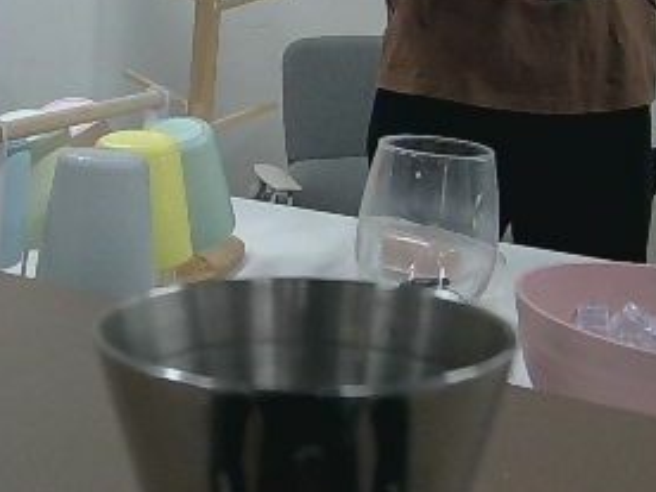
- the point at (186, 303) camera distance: 15.6 cm.
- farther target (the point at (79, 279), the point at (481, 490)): The point at (79, 279).
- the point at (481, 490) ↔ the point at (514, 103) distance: 106.6 cm.
